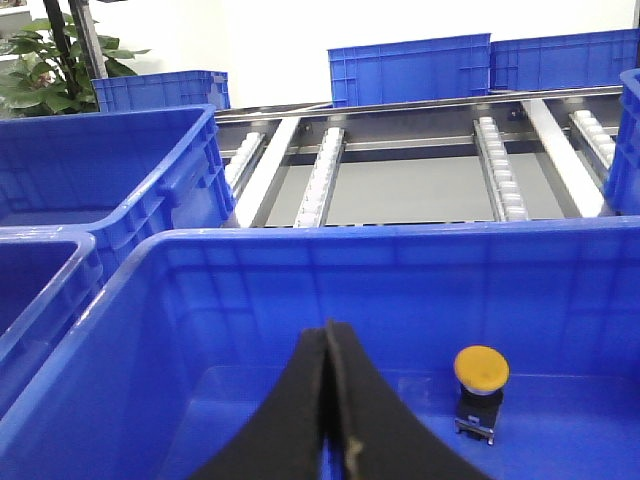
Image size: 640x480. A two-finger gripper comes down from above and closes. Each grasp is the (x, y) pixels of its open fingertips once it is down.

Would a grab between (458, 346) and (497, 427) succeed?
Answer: No

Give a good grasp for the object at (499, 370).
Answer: [[439, 382], [521, 398]]

